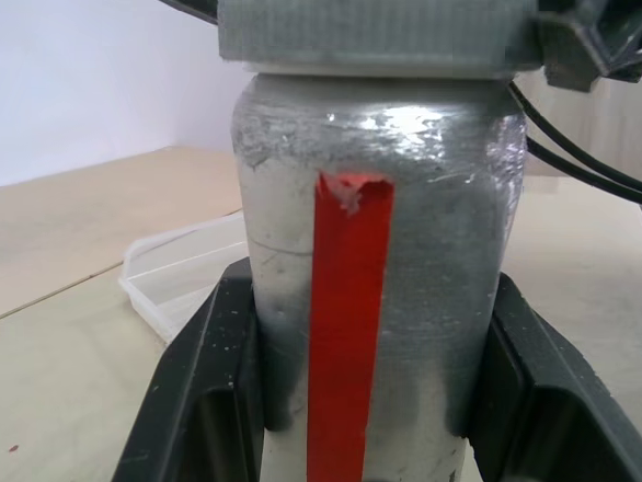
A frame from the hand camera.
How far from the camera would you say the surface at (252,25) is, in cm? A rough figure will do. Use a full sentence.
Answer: From the look of it, the surface at (252,25) is 6 cm from the camera.
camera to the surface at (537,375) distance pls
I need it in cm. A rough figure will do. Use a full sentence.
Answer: Relative to the camera, the surface at (537,375) sits at a depth of 6 cm.
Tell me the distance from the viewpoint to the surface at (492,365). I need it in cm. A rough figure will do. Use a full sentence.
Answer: The surface at (492,365) appears at a camera distance of 7 cm.
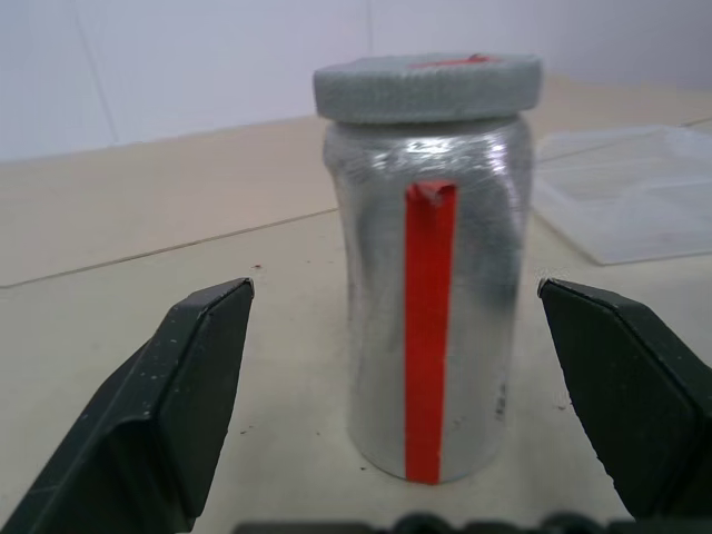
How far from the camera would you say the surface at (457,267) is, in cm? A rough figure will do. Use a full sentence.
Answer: From the look of it, the surface at (457,267) is 9 cm from the camera.
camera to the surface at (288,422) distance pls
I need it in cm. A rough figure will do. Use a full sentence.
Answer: Relative to the camera, the surface at (288,422) sits at a depth of 15 cm.
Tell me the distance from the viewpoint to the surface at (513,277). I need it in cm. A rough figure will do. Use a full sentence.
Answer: The surface at (513,277) appears at a camera distance of 10 cm.
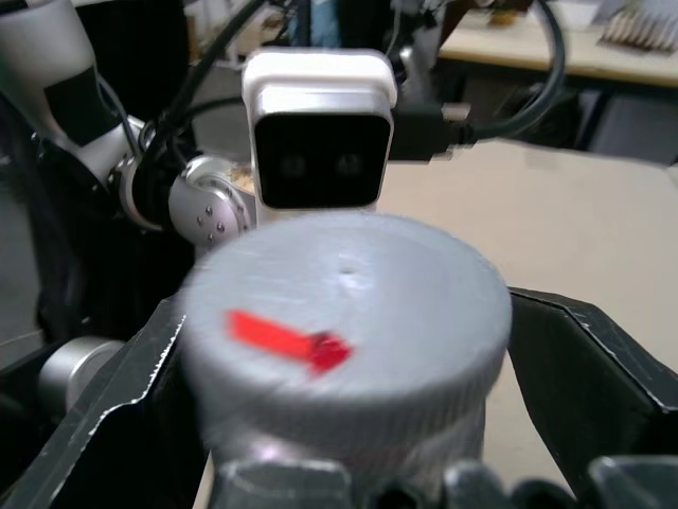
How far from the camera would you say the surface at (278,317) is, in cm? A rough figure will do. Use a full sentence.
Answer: From the look of it, the surface at (278,317) is 6 cm from the camera.
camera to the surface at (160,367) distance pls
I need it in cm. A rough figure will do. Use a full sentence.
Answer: Relative to the camera, the surface at (160,367) sits at a depth of 6 cm.
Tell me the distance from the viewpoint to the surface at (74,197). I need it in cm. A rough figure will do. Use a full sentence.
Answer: The surface at (74,197) appears at a camera distance of 28 cm.
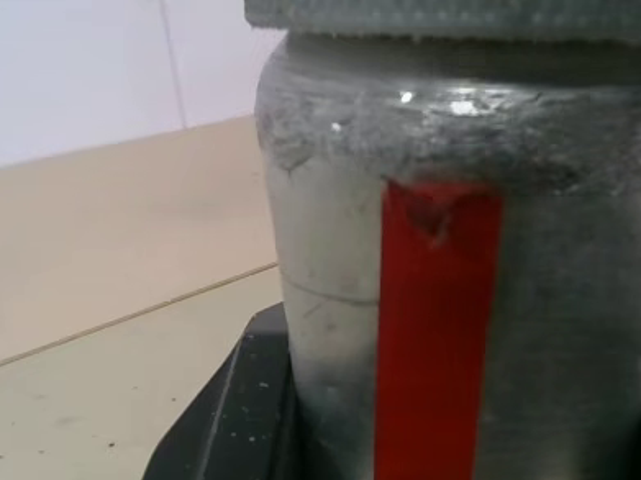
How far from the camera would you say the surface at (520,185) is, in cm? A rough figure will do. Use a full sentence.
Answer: From the look of it, the surface at (520,185) is 5 cm from the camera.
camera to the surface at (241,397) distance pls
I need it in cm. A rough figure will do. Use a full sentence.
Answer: Relative to the camera, the surface at (241,397) sits at a depth of 7 cm.
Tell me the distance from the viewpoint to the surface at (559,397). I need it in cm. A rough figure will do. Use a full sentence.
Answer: The surface at (559,397) appears at a camera distance of 6 cm.
